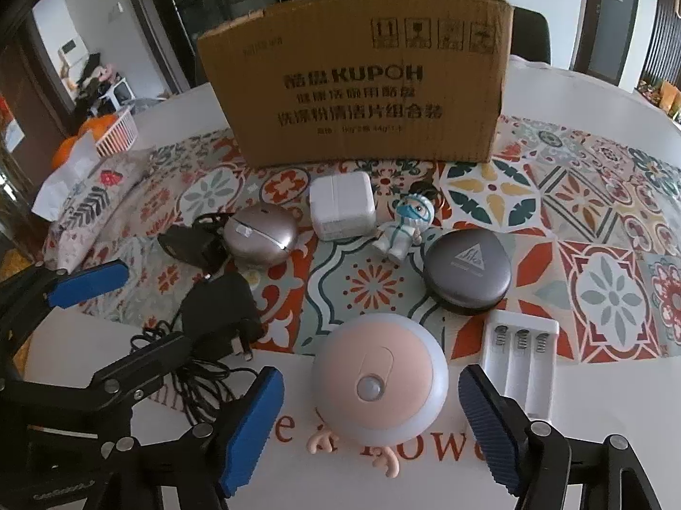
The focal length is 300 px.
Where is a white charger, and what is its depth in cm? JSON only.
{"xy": [342, 210], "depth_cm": 18.9}
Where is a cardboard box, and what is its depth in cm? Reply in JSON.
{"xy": [385, 72], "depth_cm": 16.5}
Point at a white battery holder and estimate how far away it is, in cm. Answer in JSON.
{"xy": [518, 355], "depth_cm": 15.4}
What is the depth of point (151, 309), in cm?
20.6
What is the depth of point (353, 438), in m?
0.133
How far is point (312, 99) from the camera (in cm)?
18.9
